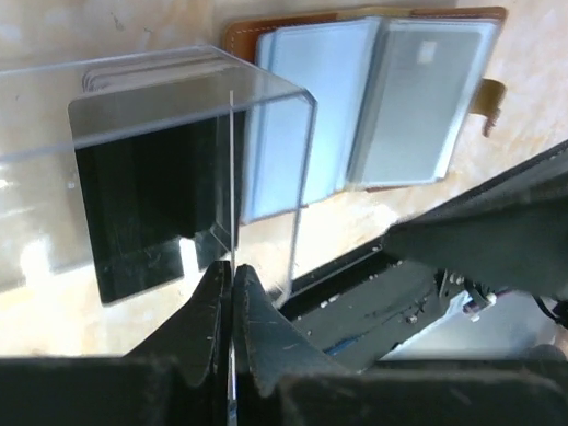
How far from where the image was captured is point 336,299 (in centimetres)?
35.5

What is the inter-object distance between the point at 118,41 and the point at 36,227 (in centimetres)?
8.1

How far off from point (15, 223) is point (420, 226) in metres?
0.152

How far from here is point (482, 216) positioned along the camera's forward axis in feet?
0.510

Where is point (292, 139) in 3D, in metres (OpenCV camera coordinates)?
(0.004, -0.036, 0.236)

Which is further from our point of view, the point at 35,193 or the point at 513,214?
the point at 35,193

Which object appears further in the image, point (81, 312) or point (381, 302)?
point (381, 302)

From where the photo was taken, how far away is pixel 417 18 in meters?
0.236

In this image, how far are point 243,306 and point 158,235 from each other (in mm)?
104

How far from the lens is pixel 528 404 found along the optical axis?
33mm

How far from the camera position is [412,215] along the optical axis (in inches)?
14.13

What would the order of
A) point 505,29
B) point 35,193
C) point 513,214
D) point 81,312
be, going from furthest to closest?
point 505,29, point 81,312, point 35,193, point 513,214

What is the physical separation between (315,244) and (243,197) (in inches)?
3.30

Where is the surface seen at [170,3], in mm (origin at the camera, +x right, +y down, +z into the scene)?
(-42, -77, 171)

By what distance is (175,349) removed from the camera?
0.079 m

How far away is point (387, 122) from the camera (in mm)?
262

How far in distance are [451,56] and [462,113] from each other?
0.038 metres

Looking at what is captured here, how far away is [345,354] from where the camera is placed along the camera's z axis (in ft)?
1.308

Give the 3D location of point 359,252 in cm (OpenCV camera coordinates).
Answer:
(5.3, 2.8, 34.7)

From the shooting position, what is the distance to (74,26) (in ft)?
0.506

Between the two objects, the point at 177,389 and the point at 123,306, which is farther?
the point at 123,306

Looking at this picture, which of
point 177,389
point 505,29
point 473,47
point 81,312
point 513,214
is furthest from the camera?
point 505,29

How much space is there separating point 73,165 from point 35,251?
41 mm
